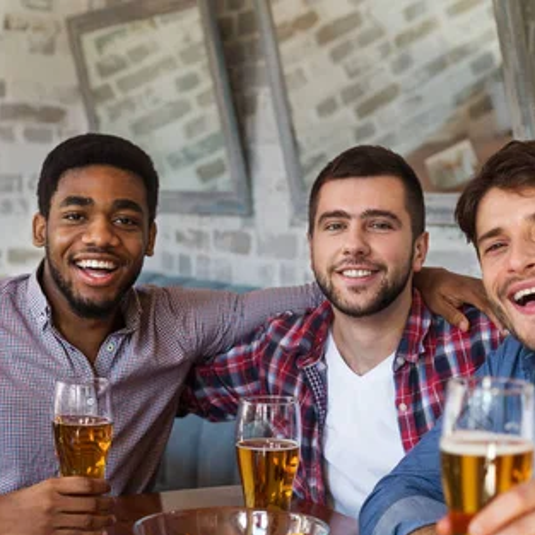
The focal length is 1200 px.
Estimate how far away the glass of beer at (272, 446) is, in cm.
175.1
